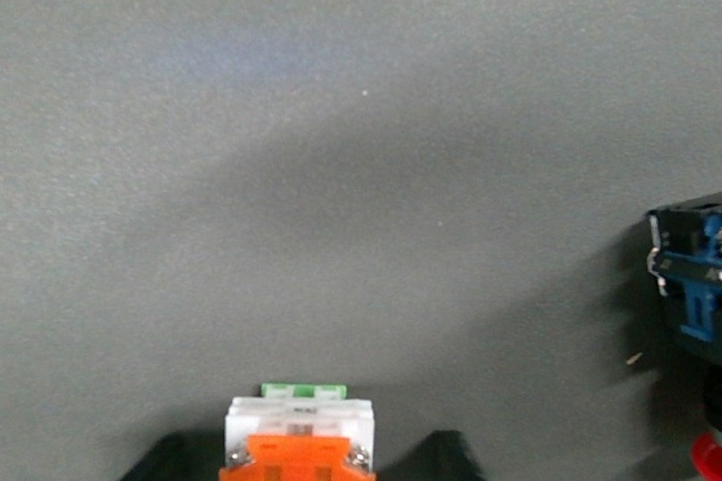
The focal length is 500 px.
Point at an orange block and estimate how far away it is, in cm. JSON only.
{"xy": [297, 473], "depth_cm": 11.9}
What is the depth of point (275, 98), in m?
0.127
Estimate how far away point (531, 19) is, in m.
0.124
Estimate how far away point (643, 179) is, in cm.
13.5
